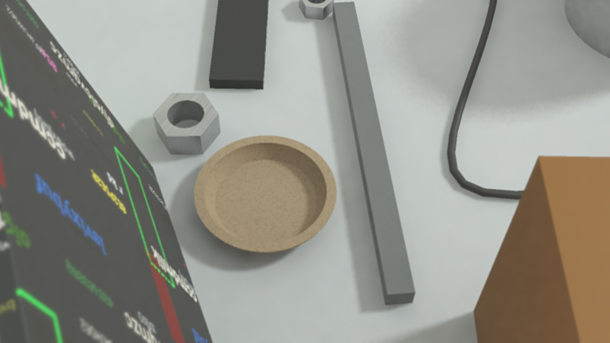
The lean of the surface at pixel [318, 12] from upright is 0 deg.
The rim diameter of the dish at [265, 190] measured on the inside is 5.2 centimetres.
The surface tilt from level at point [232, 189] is 0 deg.
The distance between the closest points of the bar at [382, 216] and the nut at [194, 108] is 6.1 centimetres.
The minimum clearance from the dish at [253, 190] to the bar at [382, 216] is 1.3 centimetres.
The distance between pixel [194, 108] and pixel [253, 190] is 5.1 centimetres.
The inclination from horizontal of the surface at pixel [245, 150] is 64 deg.
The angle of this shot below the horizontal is 53 deg.
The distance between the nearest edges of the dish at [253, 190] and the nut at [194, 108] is 0.9 centimetres.
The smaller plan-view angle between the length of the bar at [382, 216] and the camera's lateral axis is 84 deg.
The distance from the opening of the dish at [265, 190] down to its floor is 0.7 centimetres.
